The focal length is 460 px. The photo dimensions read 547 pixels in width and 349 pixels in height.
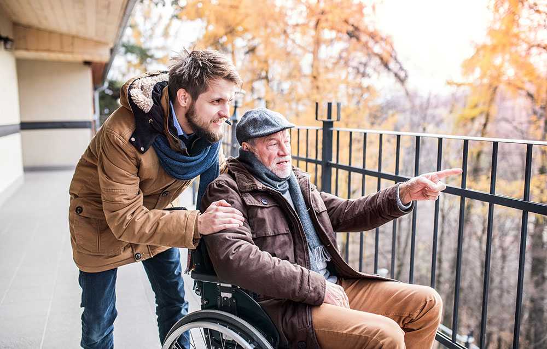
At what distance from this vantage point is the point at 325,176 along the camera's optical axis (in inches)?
108

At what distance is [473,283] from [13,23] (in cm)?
920

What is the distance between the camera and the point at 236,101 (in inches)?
149

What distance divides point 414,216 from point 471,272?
7830 millimetres

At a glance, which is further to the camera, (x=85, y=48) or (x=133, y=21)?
(x=133, y=21)

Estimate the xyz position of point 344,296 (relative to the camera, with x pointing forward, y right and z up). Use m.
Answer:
(1.48, 0.23, -0.39)

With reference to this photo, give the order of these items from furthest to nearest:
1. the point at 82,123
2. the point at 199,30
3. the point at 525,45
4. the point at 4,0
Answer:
the point at 199,30, the point at 82,123, the point at 525,45, the point at 4,0

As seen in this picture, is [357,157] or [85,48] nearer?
[85,48]

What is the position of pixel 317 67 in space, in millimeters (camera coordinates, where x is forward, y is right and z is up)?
(10266, 981, 2394)

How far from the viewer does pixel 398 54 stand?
9789mm

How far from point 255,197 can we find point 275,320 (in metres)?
0.40

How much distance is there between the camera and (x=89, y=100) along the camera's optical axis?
941cm

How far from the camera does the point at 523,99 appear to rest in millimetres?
7453

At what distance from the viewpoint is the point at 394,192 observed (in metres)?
1.67

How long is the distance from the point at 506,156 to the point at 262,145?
25.0 feet

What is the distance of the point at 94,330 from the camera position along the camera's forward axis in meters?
1.62

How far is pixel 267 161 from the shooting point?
1.61 meters

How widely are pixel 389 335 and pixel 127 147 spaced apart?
923 millimetres

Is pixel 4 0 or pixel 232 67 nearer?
pixel 232 67

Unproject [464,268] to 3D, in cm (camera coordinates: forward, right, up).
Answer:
(888, 367, -181)

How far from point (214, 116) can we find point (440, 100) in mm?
8768

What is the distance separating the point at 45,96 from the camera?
8945mm

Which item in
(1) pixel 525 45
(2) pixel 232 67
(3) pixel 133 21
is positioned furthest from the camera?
(3) pixel 133 21
